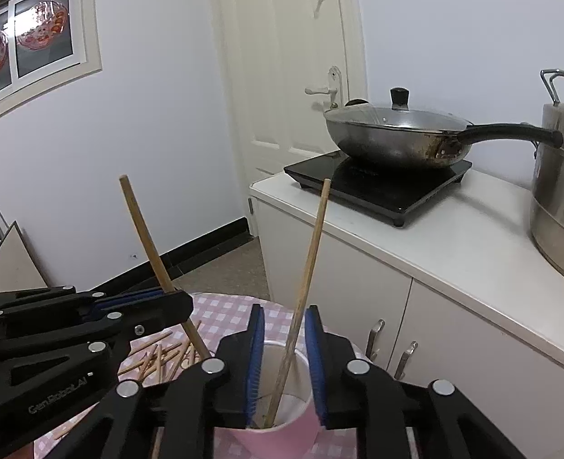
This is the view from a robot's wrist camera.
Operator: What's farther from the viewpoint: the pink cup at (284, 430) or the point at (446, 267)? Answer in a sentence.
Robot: Comparing the pink cup at (284, 430) with the point at (446, 267), the object at greater depth is the point at (446, 267).
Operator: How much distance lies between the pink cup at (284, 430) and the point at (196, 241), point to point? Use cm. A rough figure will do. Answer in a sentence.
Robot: The distance from the pink cup at (284, 430) to the point at (196, 241) is 170 cm.
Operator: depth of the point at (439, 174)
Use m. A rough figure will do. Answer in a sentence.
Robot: From where the picture was taken, the point at (439, 174) is about 0.47 m away.
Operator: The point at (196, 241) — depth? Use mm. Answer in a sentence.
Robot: Looking through the camera, the point at (196, 241) is about 1760 mm away.
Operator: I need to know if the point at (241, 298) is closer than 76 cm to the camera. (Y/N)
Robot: Y
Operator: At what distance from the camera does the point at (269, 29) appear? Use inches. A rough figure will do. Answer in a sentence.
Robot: From the lens, the point at (269, 29) is about 40 in away.
